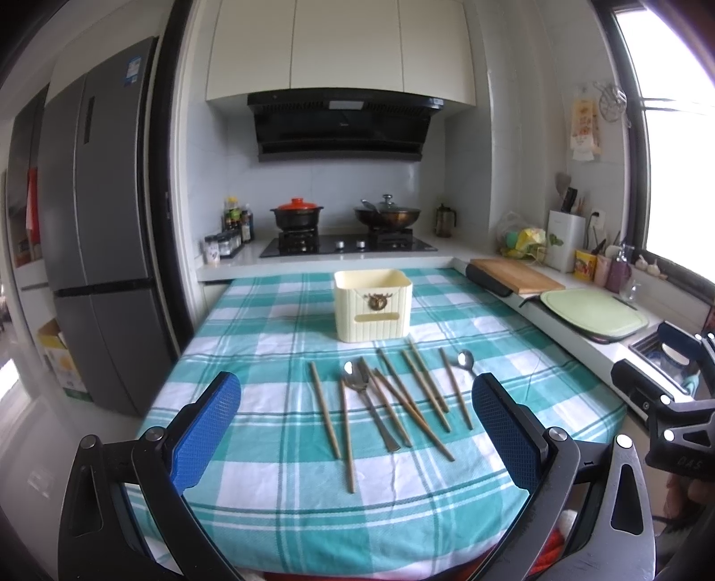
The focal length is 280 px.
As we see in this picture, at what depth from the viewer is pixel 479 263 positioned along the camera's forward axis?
0.90 meters

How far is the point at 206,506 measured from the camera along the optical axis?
22.2 centimetres

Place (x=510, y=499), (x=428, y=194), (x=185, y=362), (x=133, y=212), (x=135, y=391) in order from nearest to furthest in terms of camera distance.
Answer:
(x=510, y=499), (x=185, y=362), (x=133, y=212), (x=135, y=391), (x=428, y=194)

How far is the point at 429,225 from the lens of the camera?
1599mm

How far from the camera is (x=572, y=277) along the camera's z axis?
33.77 inches

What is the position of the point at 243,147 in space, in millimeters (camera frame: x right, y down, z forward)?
(-621, -826, 1283)

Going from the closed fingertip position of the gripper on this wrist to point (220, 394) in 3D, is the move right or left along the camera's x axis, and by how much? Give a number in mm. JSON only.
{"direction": "left", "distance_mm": 51}

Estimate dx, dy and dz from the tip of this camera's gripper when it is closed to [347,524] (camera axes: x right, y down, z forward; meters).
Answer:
(-0.008, 0.216, 0.096)

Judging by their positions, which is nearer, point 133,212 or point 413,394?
point 413,394

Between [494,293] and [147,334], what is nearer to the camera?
[494,293]

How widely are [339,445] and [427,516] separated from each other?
0.16 m

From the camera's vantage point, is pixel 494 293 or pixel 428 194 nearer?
pixel 494 293

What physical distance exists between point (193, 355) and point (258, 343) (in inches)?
6.08

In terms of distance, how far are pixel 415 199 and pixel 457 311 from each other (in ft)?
3.32

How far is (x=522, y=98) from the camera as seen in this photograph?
2.910 ft

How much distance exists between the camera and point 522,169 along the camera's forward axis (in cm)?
104.0

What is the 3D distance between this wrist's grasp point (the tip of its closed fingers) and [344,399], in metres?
0.33

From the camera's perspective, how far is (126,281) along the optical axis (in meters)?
0.84

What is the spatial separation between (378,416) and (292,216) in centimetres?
98.3

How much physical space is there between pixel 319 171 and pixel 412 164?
0.54m

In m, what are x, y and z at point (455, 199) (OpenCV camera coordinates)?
(0.563, -0.541, 1.414)

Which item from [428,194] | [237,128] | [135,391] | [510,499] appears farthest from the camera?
[428,194]

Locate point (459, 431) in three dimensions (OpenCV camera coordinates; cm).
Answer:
(15.4, 20.1, 35.3)

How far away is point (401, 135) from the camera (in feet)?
4.11

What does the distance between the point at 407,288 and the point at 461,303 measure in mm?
302

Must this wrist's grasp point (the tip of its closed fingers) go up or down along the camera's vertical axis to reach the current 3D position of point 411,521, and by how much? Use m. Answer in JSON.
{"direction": "down", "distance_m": 0.217}

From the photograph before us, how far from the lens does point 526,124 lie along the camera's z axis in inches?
36.58
